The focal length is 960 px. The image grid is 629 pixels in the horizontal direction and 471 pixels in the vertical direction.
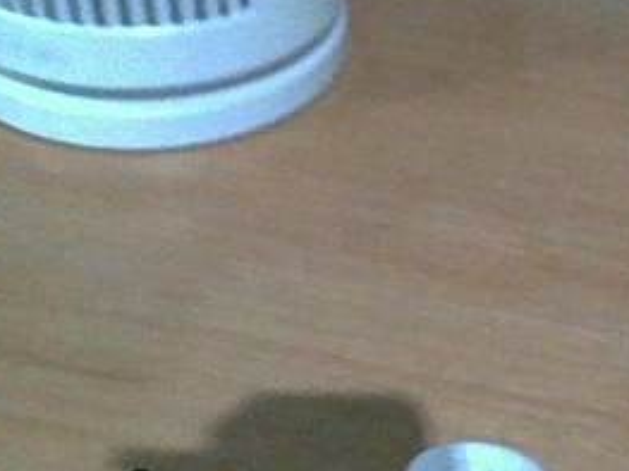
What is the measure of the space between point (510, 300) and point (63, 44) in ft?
0.45

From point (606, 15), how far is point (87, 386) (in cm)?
24.3

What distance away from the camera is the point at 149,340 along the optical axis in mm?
232

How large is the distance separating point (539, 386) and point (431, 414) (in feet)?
0.09

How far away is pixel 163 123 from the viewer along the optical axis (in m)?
0.28

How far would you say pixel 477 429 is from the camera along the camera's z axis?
0.682ft

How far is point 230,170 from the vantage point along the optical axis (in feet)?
0.93

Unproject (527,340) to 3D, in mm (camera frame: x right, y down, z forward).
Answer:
(52, 26, 229)

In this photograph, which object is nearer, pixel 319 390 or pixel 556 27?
pixel 319 390

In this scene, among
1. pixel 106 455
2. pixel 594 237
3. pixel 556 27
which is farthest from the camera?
pixel 556 27

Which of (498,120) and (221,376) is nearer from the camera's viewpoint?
(221,376)

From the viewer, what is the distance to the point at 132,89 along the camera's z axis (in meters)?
0.28

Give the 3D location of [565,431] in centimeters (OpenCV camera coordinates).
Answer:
(5.6, 4.4, 20.7)

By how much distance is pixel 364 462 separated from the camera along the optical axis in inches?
7.98

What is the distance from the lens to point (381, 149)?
0.29 metres

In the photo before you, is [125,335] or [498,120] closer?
[125,335]

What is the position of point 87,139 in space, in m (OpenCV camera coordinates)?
(-0.064, -0.027, 0.288)

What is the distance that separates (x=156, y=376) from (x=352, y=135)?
10.7 centimetres

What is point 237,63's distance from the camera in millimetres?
278

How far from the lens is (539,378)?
220 millimetres

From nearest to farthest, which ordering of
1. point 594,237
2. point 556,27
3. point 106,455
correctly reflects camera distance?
point 106,455 → point 594,237 → point 556,27

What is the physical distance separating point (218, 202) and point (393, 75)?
0.09 metres

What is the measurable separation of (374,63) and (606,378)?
0.495 feet
